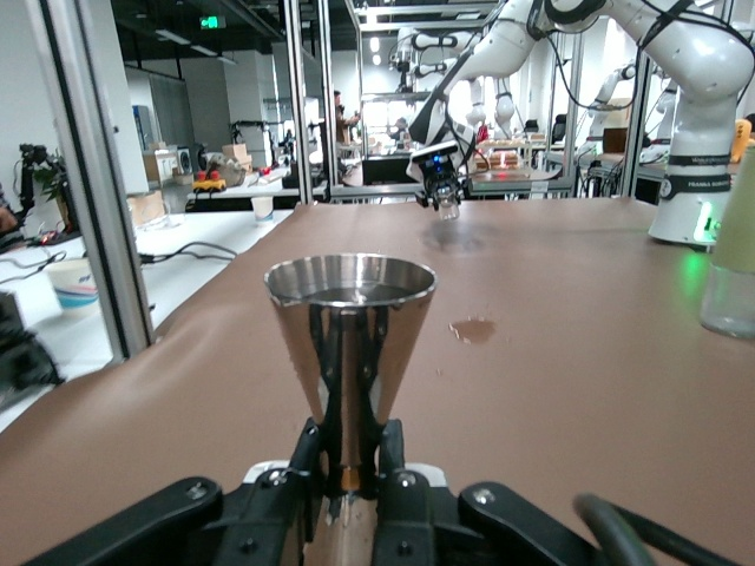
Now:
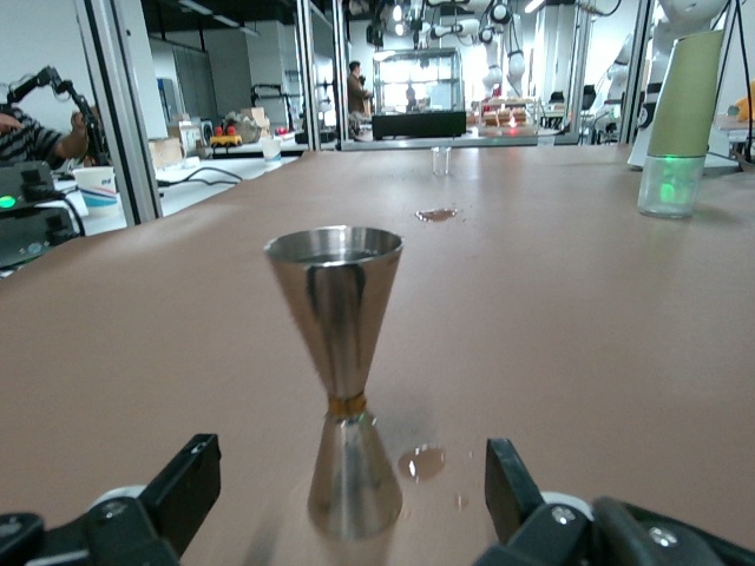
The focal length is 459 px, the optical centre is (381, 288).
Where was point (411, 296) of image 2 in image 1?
hidden
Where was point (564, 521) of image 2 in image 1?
on the gripper
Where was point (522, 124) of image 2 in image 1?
[513, 167]
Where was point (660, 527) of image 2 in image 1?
on the gripper
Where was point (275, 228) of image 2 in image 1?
hidden
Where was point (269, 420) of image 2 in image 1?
out of view
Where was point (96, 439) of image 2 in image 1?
out of view
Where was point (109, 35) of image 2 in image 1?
[94, 143]
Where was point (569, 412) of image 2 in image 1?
out of view
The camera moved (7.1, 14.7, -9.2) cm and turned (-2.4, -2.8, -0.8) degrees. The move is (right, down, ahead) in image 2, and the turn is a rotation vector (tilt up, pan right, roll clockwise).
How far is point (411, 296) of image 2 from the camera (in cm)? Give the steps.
In image 1: hidden, so can't triangulate
Depth ≈ 41.6 cm
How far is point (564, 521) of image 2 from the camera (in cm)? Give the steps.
In image 1: it moves with the camera, so can't triangulate
Depth ≈ 10.2 cm
